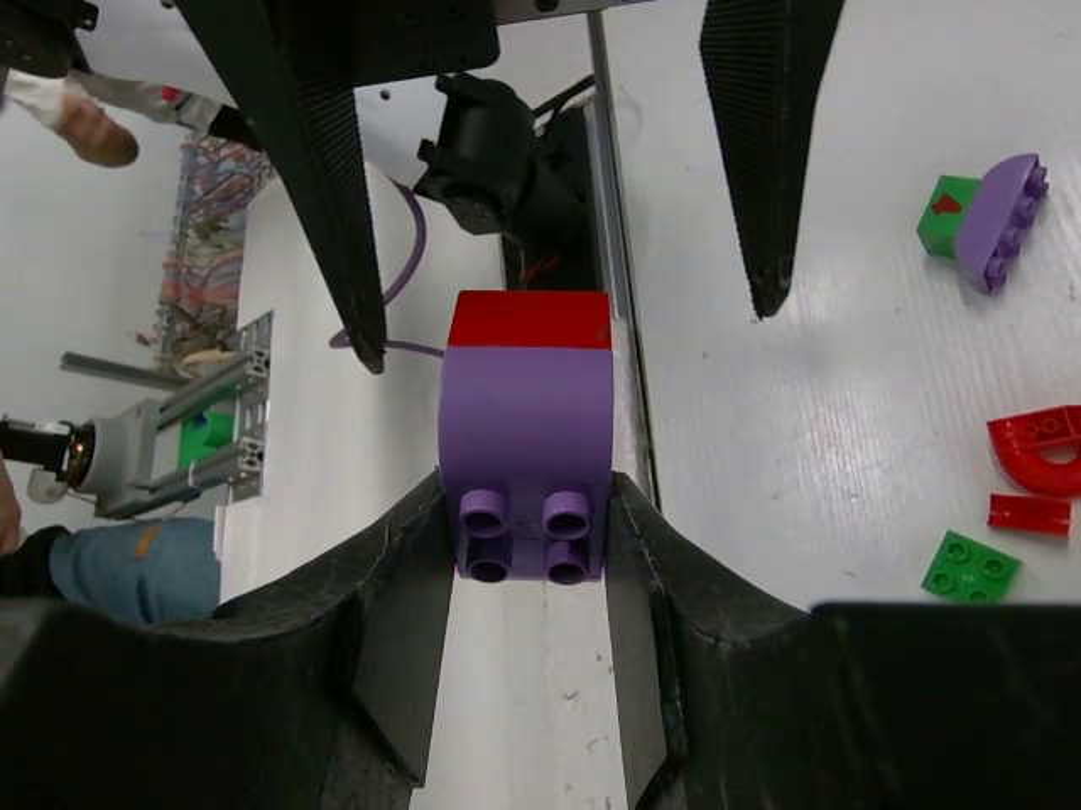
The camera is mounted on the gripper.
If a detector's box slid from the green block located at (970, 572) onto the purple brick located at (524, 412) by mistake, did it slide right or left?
Left
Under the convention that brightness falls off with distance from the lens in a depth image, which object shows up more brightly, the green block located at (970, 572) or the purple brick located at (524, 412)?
The purple brick
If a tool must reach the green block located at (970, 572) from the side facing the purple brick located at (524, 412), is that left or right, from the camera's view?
Left
